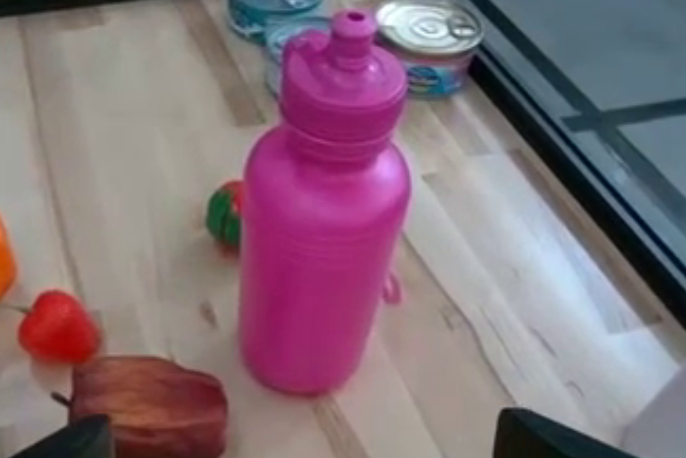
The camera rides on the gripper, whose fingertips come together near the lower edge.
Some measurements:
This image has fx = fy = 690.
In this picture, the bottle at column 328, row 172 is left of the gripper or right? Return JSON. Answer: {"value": "right"}
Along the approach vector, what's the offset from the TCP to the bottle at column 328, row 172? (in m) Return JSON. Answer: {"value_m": 0.18}
